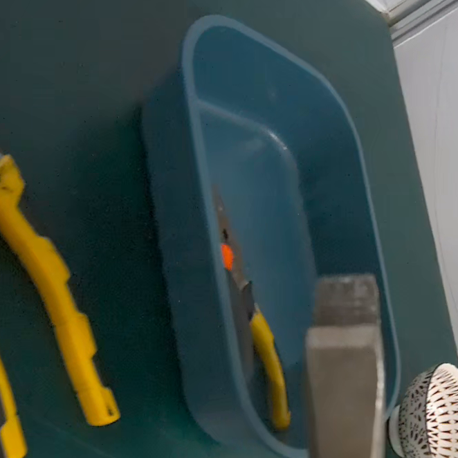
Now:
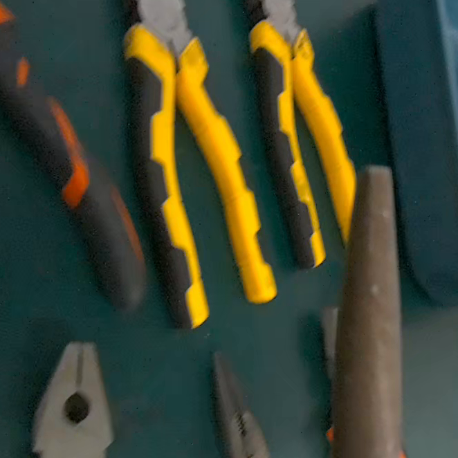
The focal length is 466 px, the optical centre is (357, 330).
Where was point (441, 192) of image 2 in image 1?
[209, 343]
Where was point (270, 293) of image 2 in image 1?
out of view
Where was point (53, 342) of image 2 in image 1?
out of view
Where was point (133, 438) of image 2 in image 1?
out of view
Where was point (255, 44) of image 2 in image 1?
out of view
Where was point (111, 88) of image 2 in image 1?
out of view
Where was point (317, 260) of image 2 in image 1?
out of view
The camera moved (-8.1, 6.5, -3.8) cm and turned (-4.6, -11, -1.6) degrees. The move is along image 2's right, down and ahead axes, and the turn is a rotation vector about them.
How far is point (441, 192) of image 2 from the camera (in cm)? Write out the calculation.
Match in image 1: (209, 343)
Lens distortion: small, but non-square pixels can throw off triangulation
Depth by eye ≈ 28.8 cm
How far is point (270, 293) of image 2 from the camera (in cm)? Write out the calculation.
Match in image 1: out of view, so can't triangulate
Depth by eye ≈ 23.1 cm
